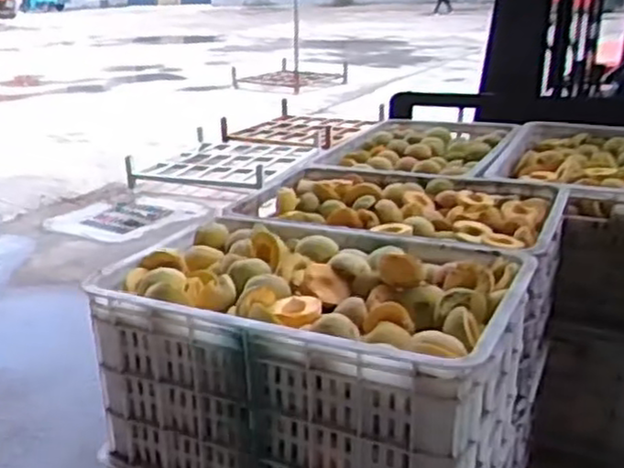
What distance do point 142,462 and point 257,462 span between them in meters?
0.182

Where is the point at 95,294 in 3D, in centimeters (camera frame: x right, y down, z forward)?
(-27.5, 7.7, 90.3)

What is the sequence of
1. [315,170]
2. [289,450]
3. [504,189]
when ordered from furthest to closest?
[315,170]
[504,189]
[289,450]

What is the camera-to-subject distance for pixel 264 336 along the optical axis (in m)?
0.812

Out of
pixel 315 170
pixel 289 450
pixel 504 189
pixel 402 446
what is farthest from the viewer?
pixel 315 170

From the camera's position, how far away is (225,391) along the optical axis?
0.861 meters

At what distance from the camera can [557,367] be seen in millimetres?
1440

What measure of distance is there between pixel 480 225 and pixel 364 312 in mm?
334

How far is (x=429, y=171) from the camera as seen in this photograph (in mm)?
1442

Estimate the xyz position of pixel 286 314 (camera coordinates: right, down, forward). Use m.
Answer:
(-0.031, 0.097, 0.871)

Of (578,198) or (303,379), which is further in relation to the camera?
(578,198)

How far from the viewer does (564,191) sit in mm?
1240

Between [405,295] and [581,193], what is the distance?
20.32 inches

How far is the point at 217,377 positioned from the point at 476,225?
1.558ft

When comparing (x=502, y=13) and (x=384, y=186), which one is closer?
(x=384, y=186)

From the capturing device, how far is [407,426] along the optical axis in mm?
755

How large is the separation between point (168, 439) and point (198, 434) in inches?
2.04

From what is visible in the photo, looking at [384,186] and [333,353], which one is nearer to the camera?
[333,353]

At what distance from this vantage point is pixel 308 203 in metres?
1.262

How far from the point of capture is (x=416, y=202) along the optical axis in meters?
1.220

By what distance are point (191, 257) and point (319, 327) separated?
0.997ft

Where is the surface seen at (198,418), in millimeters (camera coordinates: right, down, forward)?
(-142, 230, 893)

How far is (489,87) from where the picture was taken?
7.160ft
